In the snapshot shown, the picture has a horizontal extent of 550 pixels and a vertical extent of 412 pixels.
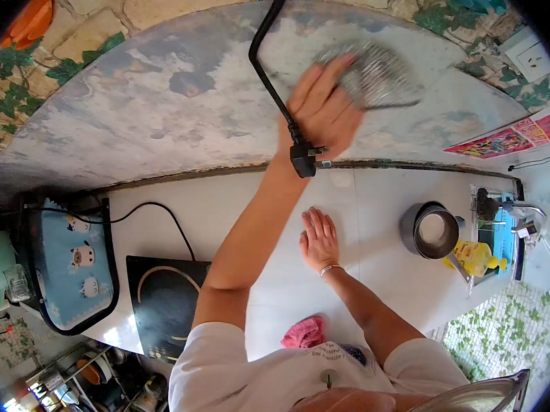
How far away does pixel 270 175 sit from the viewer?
27.2 cm

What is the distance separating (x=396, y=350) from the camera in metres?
0.201

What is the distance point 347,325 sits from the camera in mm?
544

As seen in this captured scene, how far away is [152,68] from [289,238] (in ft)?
2.065

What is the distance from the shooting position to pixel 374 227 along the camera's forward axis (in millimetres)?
554

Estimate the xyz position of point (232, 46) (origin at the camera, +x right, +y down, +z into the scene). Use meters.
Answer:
(-0.031, -0.122, 0.126)

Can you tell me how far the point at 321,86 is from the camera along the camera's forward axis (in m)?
0.166

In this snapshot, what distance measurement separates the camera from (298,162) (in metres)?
0.208

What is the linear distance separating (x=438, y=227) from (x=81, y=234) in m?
1.030

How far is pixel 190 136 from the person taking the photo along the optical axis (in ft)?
0.957

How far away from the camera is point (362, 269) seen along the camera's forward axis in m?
0.555

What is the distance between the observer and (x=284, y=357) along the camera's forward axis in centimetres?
24.2

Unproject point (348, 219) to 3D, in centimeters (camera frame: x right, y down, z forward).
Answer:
(19.6, 3.3, 54.6)

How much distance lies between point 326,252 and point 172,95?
46.7 cm

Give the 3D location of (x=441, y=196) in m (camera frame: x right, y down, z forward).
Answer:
(0.549, -0.042, 0.539)
